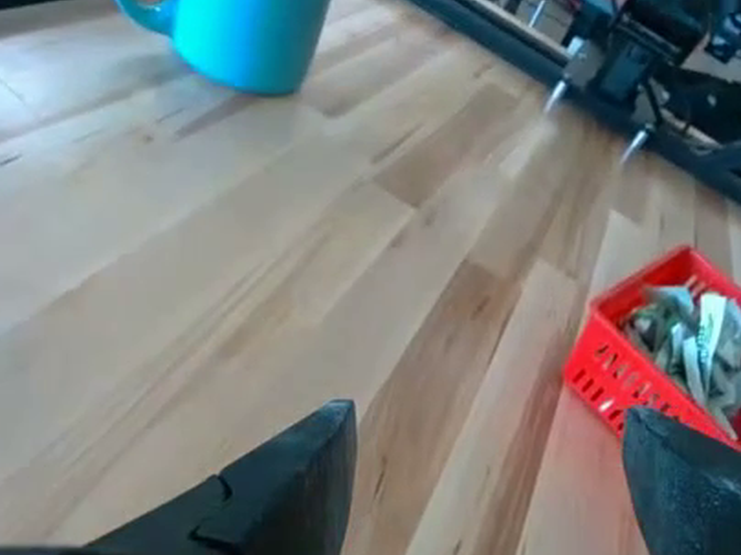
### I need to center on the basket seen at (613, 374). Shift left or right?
Hmm, right.

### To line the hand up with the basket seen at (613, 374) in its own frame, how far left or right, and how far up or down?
You'd move 3.1 inches right and 2.9 inches down.

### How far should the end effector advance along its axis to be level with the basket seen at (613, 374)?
7.7 inches along the approach axis.

